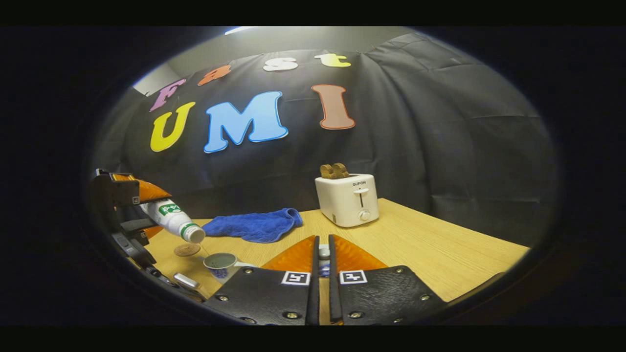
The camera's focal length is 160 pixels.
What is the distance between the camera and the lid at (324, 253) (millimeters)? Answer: 107 mm
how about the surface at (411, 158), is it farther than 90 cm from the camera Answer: no
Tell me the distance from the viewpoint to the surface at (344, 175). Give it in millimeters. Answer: 447 mm
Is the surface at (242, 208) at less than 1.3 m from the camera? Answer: yes
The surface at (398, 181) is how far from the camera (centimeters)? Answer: 56.9 cm
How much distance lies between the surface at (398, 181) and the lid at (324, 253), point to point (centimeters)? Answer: 57.4 cm
